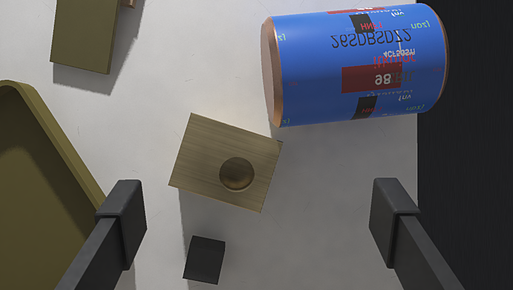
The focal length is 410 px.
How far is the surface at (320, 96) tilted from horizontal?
about 32 deg
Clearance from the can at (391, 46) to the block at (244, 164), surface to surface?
about 0.8 centimetres
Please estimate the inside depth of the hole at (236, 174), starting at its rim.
about 1.7 centimetres
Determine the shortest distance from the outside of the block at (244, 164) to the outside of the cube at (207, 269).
about 3.7 centimetres
